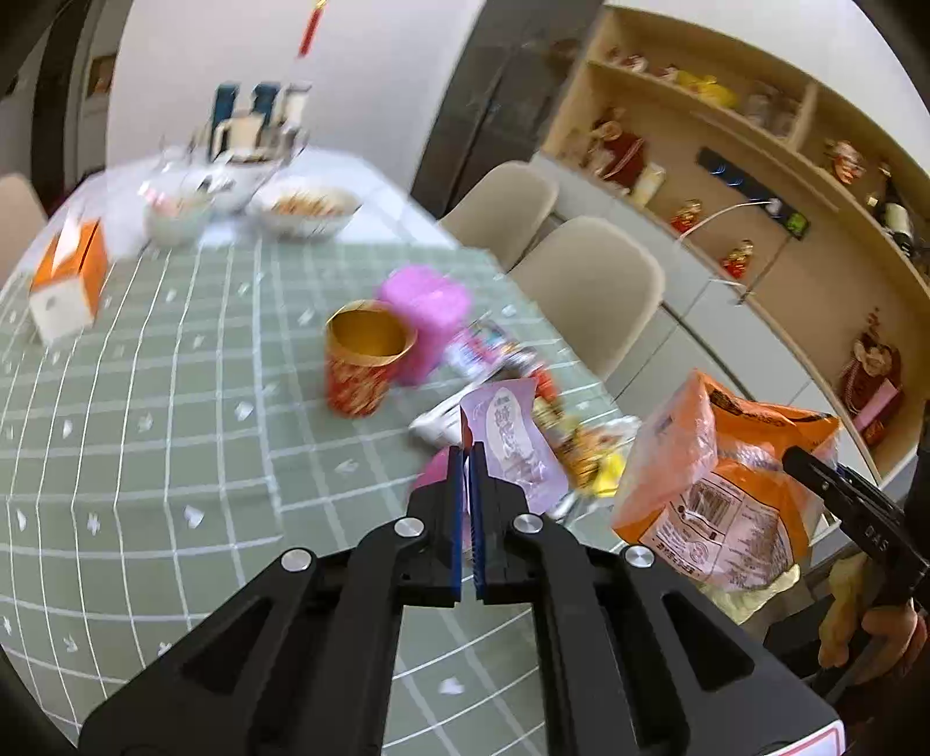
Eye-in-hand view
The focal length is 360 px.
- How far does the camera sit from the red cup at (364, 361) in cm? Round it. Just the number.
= 25
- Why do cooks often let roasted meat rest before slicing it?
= Resting helps the meat hold on to more of its juices when it is cut.
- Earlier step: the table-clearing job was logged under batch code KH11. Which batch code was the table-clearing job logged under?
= KH11
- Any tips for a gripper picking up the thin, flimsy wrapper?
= Pinch it gently by an edge.
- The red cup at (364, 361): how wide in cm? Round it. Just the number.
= 6
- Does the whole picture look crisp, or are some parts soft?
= Some parts are soft, especially the items toward the far end of the table.
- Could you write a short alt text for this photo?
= A black gripper holds a thin wrapper above a dining table with a green checked cloth.
